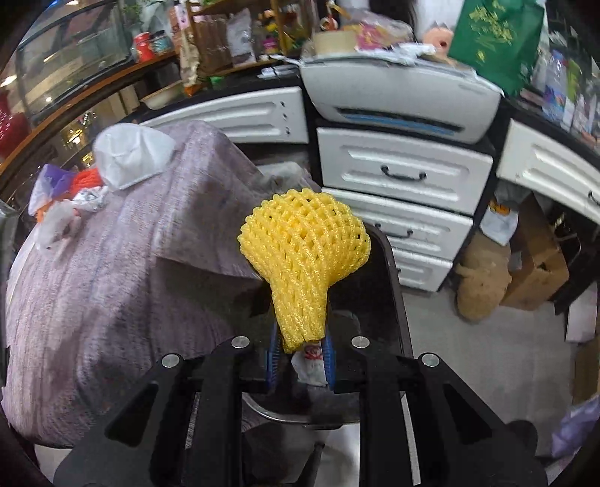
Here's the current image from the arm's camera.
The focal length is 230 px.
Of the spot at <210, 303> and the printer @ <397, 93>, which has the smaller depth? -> spot at <210, 303>
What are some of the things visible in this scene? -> Foam net, bin, drawers, cloth, shopping bag, cardboard box
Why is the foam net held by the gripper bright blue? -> The foam net in the gripper is actually yellow, not blue.
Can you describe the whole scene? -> A black two-fingered gripper holds a yellow foam net above a dark bin in a cluttered room. Behind it are white drawers under a dark countertop crowded with items, including a green bag. A greyish-purple cloth is draped on the left, and a cardboard box sits on the tiled floor to the right.
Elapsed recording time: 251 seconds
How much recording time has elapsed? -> The elapsed recording time is 251 seconds.
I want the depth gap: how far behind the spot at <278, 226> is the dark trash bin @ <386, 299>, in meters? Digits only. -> 0.190
